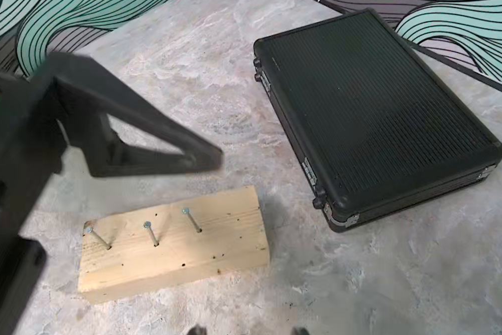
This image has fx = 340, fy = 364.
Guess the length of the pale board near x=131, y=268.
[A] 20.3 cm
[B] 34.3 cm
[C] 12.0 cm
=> [A]
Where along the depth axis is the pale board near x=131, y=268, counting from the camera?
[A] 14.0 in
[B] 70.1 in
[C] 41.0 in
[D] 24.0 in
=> [A]
